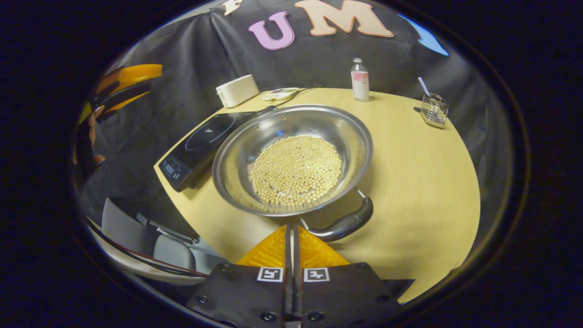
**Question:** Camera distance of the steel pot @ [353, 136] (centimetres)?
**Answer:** 24.6 cm

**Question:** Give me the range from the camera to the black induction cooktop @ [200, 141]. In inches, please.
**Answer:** 15.1 in

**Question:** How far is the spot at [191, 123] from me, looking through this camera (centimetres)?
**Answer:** 72.6 cm

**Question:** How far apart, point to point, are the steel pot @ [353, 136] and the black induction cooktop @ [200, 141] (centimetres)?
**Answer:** 41.8 cm

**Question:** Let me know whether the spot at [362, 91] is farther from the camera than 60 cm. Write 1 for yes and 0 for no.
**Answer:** 0

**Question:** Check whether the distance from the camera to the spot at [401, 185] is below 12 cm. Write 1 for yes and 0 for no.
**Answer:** 0

